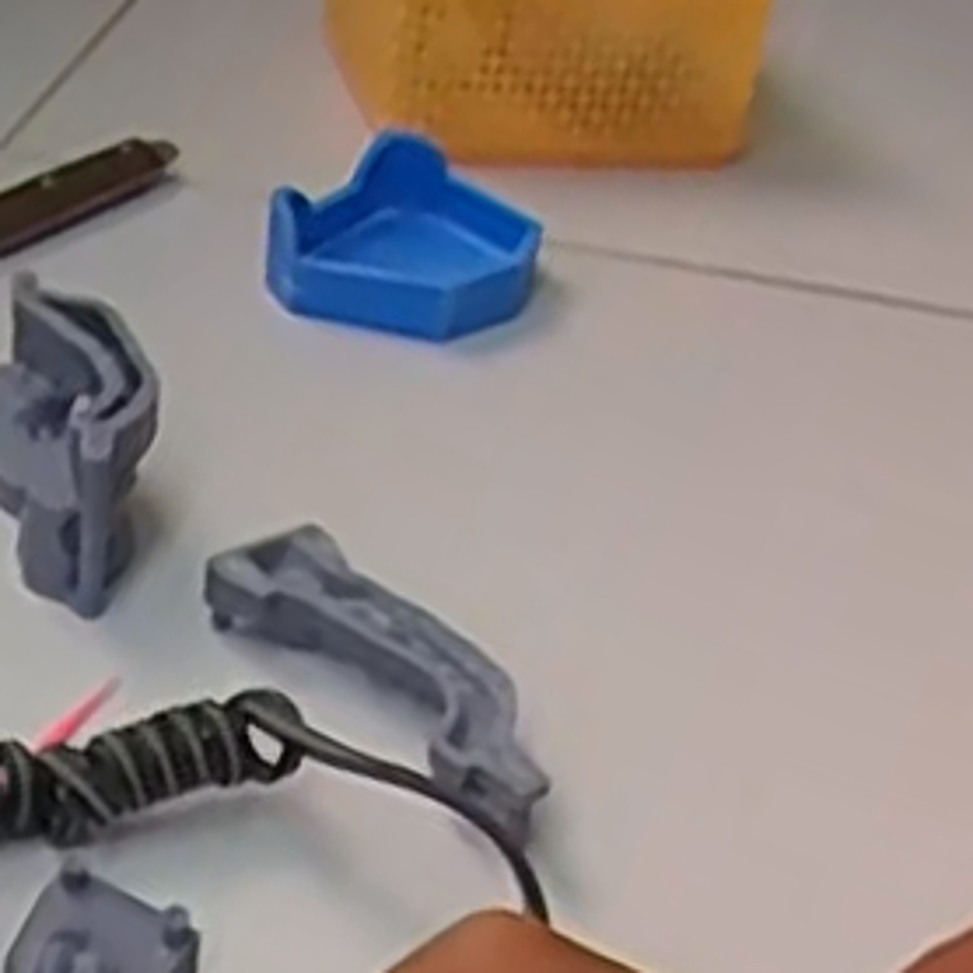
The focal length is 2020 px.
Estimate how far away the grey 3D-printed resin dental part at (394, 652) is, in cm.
40.4
